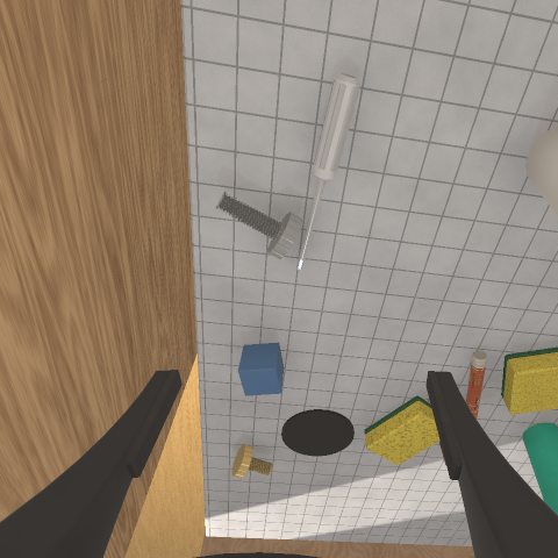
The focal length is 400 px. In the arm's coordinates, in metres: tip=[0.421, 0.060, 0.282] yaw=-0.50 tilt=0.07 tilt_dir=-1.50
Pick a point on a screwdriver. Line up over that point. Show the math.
Screwdriver: pixel (331, 143)
Where the gripper would land: (313, 152)
Gap right in the picture ≈ 0.014 m
Gap up in the picture ≈ 0.011 m
Picture right, in the arm's axes = (cos(yaw), sin(yaw)) = (cos(-0.50), sin(-0.50)) = (0.878, -0.479)
Picture up, in the arm's axes = (-sin(yaw), cos(yaw)) = (0.479, 0.878)
Move = gap right × picture right + gap up × picture up = 0.014 × (0.878, -0.479) + 0.011 × (0.479, 0.878) = (0.018, 0.003) m
Goal = tip + move = (0.421, 0.060) + (0.018, 0.003) = (0.439, 0.063) m
Length of the move = √(0.018² + 0.003²) = 0.018 m
Lined up to begin with (within 0.02 m)? 0.018 < 0.02, so yes
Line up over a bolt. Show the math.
Bolt: pixel (265, 224)
Where the gripper would land: (313, 152)
Gap right in the picture ≈ -0.039 m
Gap up in the picture ≈ -0.048 m
Picture right, in the arm's axes = (cos(yaw), sin(yaw)) = (cos(-0.50), sin(-0.50)) = (0.878, -0.479)
Picture up, in the arm's axes = (-sin(yaw), cos(yaw)) = (0.479, 0.878)
Move = gap right × picture right + gap up × picture up = -0.039 × (0.878, -0.479) + (-0.048) × (0.479, 0.878) = (-0.057, -0.023) m
Goal = tip + move = (0.421, 0.060) + (-0.057, -0.023) = (0.364, 0.037) m
Length of the move = √((-0.057)² + (-0.023)²) = 0.061 m
Lined up to begin with (within 0.02 m)? 0.061 ≥ 0.02, so no
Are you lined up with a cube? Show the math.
Cube: pixel (262, 369)
Where the gripper would land: (313, 152)
Gap right in the picture ≈ -0.055 m
Gap up in the picture ≈ -0.197 m
Picture right, in the arm's axes = (cos(yaw), sin(yaw)) = (cos(-0.50), sin(-0.50)) = (0.878, -0.479)
Picture up, in the arm's axes = (-sin(yaw), cos(yaw)) = (0.479, 0.878)
Move = gap right × picture right + gap up × picture up = -0.055 × (0.878, -0.479) + (-0.197) × (0.479, 0.878) = (-0.143, -0.147) m
Goal = tip + move = (0.421, 0.060) + (-0.143, -0.147) = (0.278, -0.087) m
Length of the move = √((-0.143)² + (-0.147)²) = 0.205 m
Lined up (within 0.02 m)? 0.205 ≥ 0.02, so no
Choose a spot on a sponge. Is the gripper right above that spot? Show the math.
Sponge: pixel (403, 431)
Where the gripper would land: (313, 152)
Gap right in the picture ≈ 0.097 m
Gap up in the picture ≈ -0.317 m
Picture right, in the arm's axes = (cos(yaw), sin(yaw)) = (cos(-0.50), sin(-0.50)) = (0.878, -0.479)
Picture up, in the arm's axes = (-sin(yaw), cos(yaw)) = (0.479, 0.878)
Move = gap right × picture right + gap up × picture up = 0.097 × (0.878, -0.479) + (-0.317) × (0.479, 0.878) = (-0.067, -0.325) m
Goal = tip + move = (0.421, 0.060) + (-0.067, -0.325) = (0.354, -0.265) m
Length of the move = √((-0.067)² + (-0.325)²) = 0.332 m
Lined up (within 0.02 m)? 0.332 ≥ 0.02, so no
